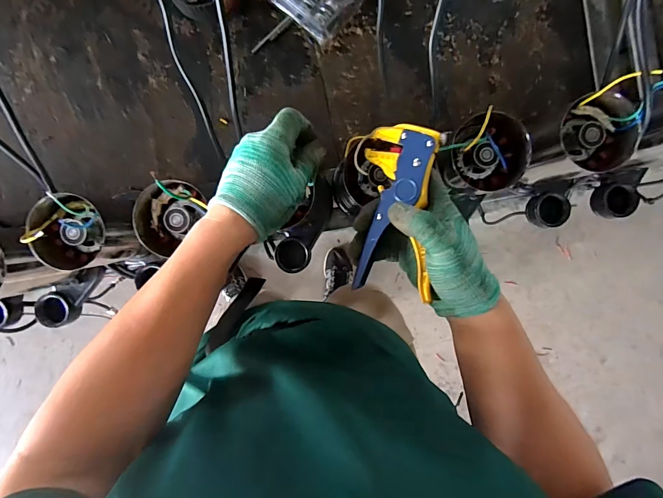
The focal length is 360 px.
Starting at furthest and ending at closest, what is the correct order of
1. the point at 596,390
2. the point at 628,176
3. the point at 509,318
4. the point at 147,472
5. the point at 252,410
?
the point at 596,390, the point at 628,176, the point at 509,318, the point at 252,410, the point at 147,472

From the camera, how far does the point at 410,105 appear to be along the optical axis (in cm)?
57.6

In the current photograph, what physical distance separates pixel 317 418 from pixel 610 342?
1572 millimetres

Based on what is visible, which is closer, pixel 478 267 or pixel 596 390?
pixel 478 267

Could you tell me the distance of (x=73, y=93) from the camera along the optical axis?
59.4 cm

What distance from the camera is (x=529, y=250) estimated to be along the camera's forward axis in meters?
1.35

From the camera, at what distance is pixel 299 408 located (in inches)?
10.95

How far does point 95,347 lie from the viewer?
0.29 m

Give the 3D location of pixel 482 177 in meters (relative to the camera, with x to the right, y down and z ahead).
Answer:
(0.192, -0.091, 0.457)

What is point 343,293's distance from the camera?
0.63 meters

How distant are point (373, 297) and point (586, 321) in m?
1.17

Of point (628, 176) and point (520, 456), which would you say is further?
point (628, 176)

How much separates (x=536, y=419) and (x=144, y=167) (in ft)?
2.06

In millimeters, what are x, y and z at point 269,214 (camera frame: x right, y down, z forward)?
(-57, -32, 332)

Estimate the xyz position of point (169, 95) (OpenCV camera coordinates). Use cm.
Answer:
(-26.2, -24.7, 58.2)

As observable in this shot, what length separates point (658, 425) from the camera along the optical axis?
1.40m

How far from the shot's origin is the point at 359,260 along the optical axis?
0.37m

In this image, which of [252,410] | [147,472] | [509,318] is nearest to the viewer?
[147,472]

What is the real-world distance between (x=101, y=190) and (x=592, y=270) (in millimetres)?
1598

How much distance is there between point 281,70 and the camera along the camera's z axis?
57.9 cm

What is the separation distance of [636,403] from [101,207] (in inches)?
73.95

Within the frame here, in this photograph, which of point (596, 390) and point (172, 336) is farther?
point (596, 390)

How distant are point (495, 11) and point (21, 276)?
0.78 m
